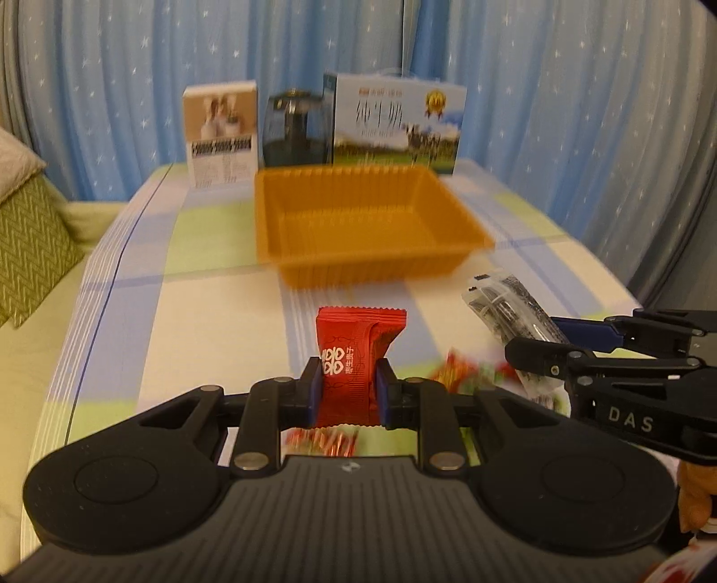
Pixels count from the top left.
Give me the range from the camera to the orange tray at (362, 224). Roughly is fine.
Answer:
49 cm
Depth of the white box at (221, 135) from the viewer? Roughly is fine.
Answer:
52 cm
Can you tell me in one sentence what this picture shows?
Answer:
A black gripper holds a red packet over a table with a checked cloth, where an orange bin, two boxes and a dark see-through container stand in front of blue starry curtains, while another black gripper on the right holds a clear packet.
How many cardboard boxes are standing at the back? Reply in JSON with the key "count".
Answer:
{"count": 2}
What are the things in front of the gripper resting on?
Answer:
A table with a checked tablecloth
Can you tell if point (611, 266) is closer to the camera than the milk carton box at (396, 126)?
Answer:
no
